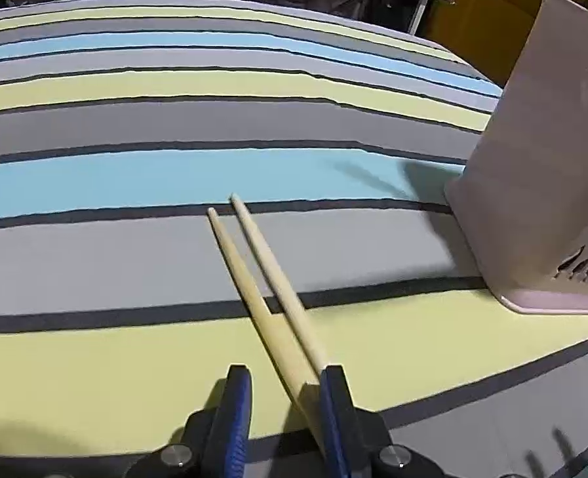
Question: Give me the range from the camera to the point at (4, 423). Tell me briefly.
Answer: Approximately 9.0 cm.

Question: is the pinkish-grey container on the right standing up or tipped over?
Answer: It's standing upright on the striped cloth.

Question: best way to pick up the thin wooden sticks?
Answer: Close the jaws across their narrow width, gently, so they don't roll or slip.

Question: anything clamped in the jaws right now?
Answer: No, nothing gripped

